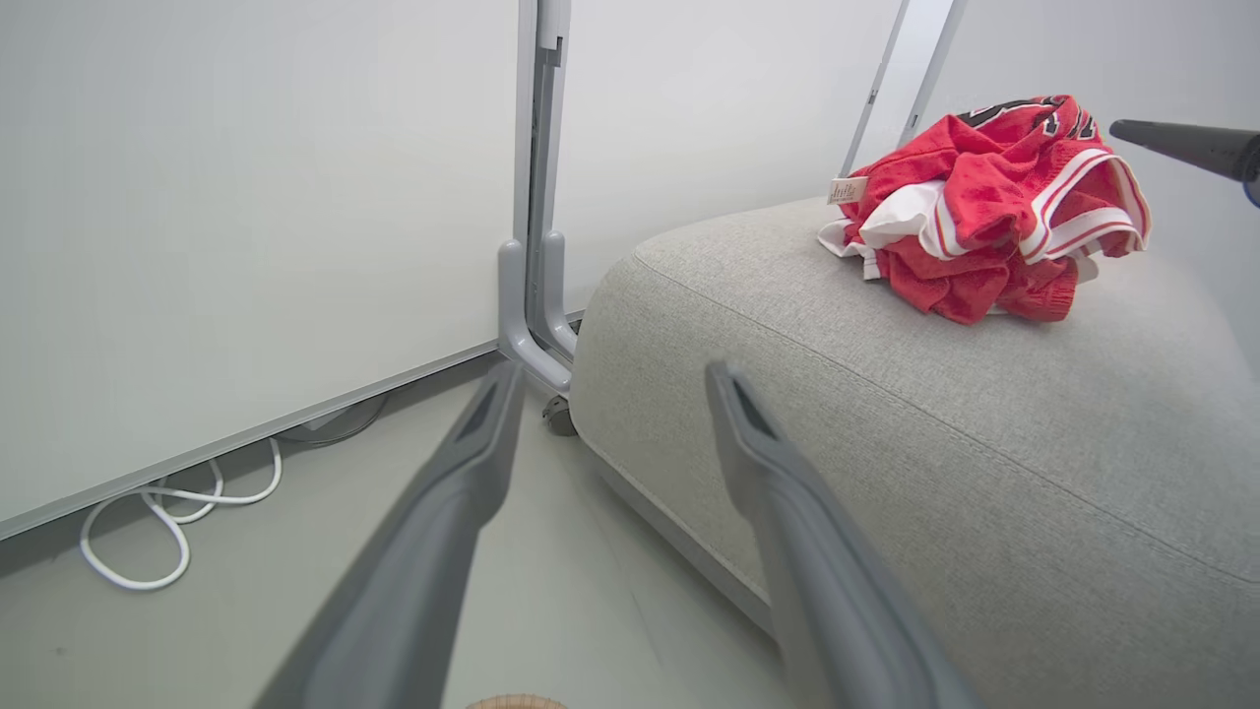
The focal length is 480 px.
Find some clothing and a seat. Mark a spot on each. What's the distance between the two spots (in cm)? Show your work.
Clothing: pixel (985, 208), depth ≈ 31.6 cm
Seat: pixel (885, 412), depth ≈ 31.5 cm
Offset across the image ≈ 15.4 cm
Depth offset = 31.6 − 31.5 = 0.1 cm
Distance = √(offset across the image² + depth offset²) = √(15.4² + 0.1²) = 15.4 cm
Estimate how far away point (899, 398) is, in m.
0.314
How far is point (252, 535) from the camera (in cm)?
51.1
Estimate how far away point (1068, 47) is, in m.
0.978
